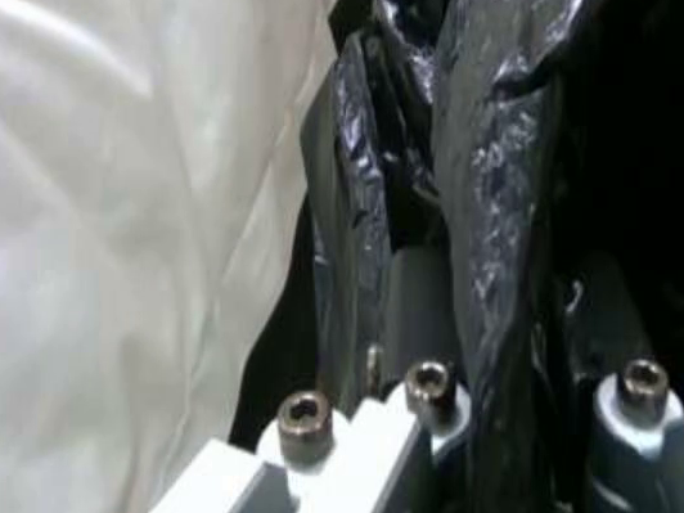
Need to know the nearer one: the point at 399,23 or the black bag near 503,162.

black bag near 503,162

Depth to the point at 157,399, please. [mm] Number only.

261

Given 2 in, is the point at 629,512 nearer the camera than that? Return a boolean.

False

